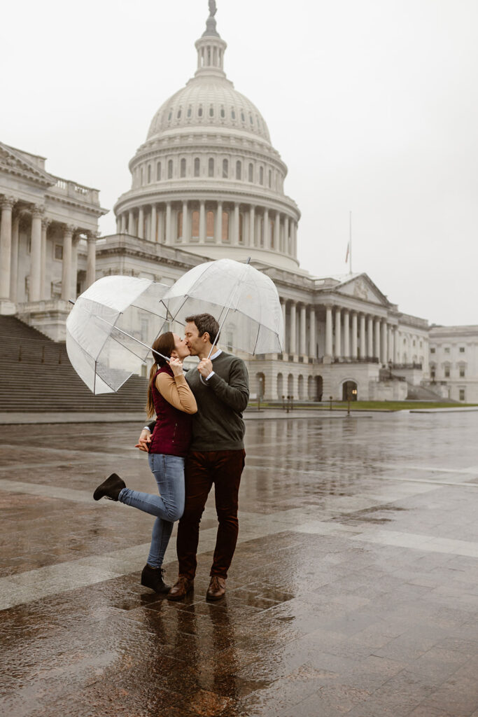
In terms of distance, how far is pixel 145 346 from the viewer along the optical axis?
6105mm

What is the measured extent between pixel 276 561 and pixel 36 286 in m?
49.7

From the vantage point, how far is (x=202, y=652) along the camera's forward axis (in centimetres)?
441

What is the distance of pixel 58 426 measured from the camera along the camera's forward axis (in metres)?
26.7

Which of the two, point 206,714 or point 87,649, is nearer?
point 206,714

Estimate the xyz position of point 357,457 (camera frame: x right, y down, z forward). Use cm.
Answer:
(292, 245, 1719)

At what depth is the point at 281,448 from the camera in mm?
19703

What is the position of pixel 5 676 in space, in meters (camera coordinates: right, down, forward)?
(-1.36, 1.84, 4.04)

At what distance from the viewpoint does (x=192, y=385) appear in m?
5.66

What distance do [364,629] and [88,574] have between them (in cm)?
258

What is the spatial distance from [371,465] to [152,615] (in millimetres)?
10784

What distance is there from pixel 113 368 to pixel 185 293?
40.8 inches

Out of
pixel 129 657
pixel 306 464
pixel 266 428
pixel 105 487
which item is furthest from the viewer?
pixel 266 428

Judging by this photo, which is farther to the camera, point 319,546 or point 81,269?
point 81,269

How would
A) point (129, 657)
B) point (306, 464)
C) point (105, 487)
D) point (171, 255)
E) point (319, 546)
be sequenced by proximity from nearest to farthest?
1. point (129, 657)
2. point (105, 487)
3. point (319, 546)
4. point (306, 464)
5. point (171, 255)

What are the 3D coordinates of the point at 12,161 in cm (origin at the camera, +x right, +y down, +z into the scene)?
(-1651, -1435, 5069)

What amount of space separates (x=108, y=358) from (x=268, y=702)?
3441 mm

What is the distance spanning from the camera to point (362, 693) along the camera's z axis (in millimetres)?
3869

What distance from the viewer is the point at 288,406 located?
57.2 metres

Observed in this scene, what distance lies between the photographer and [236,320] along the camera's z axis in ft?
21.8

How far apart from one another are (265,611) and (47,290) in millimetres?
57989

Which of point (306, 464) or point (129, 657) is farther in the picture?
point (306, 464)

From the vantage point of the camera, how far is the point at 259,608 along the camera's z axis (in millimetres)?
5328
